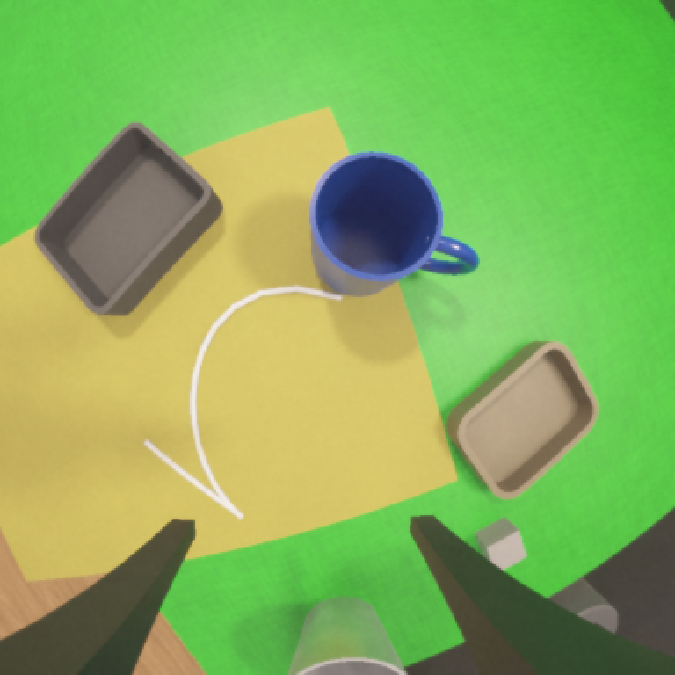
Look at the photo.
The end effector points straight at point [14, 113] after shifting 28.1 cm left and 28.1 cm up.
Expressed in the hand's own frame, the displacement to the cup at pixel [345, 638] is 3.1 cm right, 14.8 cm down and 12.2 cm forward.
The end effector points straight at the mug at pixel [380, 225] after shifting 5.8 cm right and 14.2 cm up.
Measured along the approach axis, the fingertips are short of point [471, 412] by 15.8 cm.
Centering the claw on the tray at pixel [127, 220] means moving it 13.6 cm left and 15.2 cm up.
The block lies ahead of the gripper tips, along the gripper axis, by 15.7 cm.
